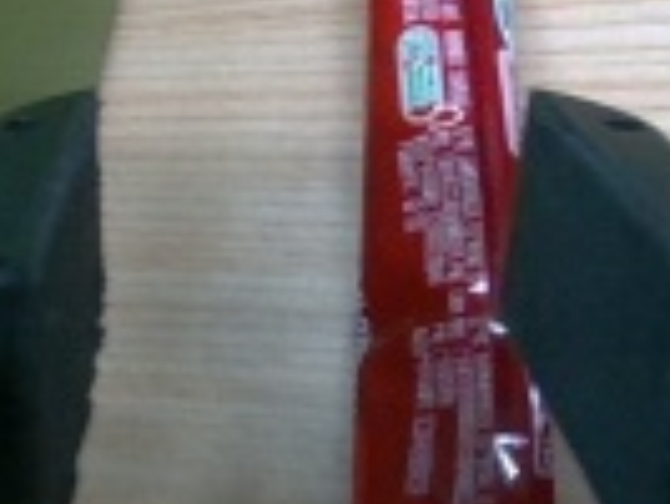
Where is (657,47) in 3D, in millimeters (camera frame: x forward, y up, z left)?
(154, 28, -44)

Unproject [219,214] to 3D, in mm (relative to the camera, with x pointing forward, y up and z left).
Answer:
(151, 5, 16)

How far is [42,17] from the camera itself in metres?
0.141

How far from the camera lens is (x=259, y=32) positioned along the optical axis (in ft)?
0.540

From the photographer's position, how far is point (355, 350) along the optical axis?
0.459 feet

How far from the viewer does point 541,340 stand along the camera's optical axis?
97mm

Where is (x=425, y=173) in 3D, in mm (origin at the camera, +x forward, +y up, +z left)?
(137, 10, -11)

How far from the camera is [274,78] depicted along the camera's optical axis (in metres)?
0.160

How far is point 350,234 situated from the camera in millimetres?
148

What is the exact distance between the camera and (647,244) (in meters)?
0.078

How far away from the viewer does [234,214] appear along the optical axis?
15.1 cm

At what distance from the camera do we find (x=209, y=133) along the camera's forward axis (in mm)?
158
